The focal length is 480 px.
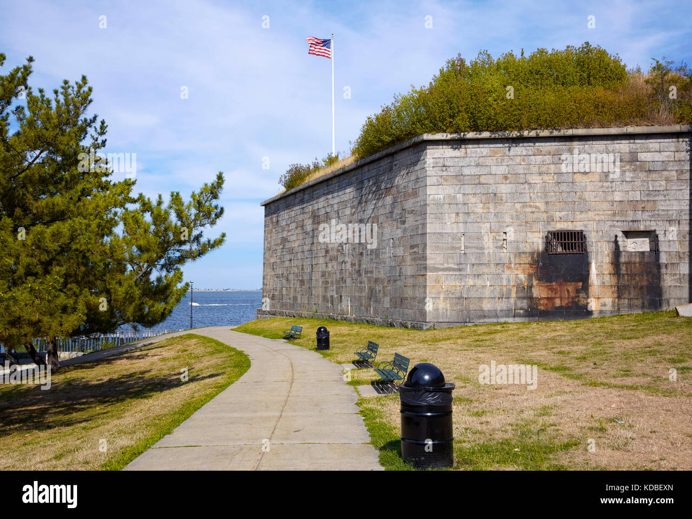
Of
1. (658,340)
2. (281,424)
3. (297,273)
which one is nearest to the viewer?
(281,424)

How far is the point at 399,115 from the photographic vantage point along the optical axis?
2077 cm

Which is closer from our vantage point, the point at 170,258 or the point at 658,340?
the point at 658,340

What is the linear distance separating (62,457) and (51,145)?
40.0 ft

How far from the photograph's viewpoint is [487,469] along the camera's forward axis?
5.53 meters

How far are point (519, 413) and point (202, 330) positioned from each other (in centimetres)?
2527

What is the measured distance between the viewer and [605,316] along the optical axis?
56.3ft

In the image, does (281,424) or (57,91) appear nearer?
(281,424)

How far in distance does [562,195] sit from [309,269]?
564 inches

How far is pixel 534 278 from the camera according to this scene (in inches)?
701

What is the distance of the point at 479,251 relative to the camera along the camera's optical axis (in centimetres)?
1828

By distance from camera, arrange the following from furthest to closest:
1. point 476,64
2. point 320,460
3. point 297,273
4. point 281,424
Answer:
point 297,273
point 476,64
point 281,424
point 320,460

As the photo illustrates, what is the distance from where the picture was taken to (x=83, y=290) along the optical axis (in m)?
14.1

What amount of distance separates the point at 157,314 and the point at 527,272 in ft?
44.3

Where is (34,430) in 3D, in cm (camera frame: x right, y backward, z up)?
(-737, -1144, -405)

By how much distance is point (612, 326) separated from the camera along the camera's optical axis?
49.8ft

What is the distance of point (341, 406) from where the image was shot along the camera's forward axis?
351 inches

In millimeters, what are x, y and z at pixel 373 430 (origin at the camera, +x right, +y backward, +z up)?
(405, -7194, -2556)

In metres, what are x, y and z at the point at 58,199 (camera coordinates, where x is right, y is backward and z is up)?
(-8.71, -14.67, 1.82)

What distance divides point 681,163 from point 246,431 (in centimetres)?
1772

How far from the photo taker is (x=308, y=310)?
90.5 ft

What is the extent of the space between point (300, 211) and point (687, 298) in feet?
63.5

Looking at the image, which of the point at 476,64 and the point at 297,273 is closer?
the point at 476,64
